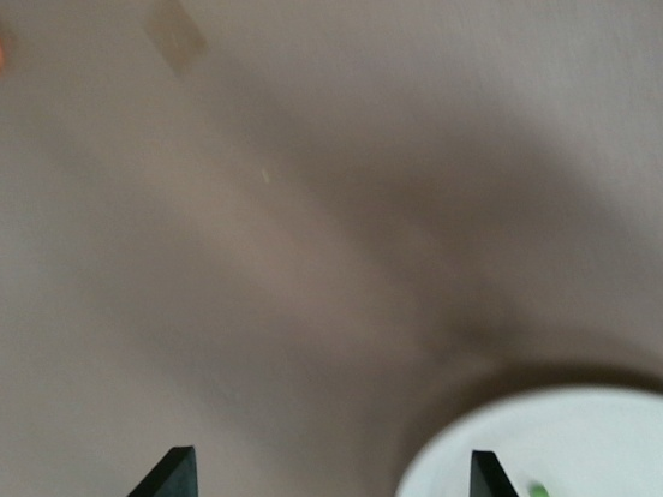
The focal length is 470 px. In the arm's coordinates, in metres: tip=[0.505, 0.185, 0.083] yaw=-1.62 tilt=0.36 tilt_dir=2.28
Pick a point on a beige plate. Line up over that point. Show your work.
Beige plate: pixel (605, 455)
Where the gripper would land: (390, 345)
Offset right in the image: about 0.110 m
Offset up in the image: about -0.046 m
Image right, in the arm's axes = (cos(yaw), sin(yaw)) = (cos(-1.62), sin(-1.62)) = (-0.049, -0.999)
Image up, in the arm's axes = (-sin(yaw), cos(yaw)) = (0.999, -0.049)
Move = offset right * image right + offset up * image up = 0.110 * (-0.049, -0.999) + (-0.046) * (0.999, -0.049) = (-0.051, -0.108) m
Goal = tip + move = (0.505, 0.185) + (-0.051, -0.108) = (0.454, 0.077) m
Distance to move = sqrt((-0.051)^2 + (-0.108)^2) = 0.119 m
Lined up already (within 0.02 m)? 0.119 >= 0.02, so no
